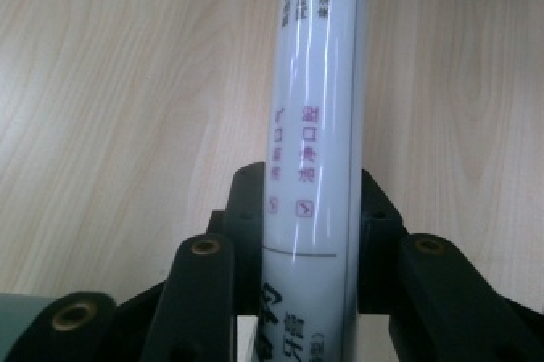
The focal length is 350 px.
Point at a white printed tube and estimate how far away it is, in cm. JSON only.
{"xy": [311, 195], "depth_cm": 7.4}
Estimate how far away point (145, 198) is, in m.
0.21
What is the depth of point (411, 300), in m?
0.07
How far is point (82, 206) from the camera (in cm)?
21.4
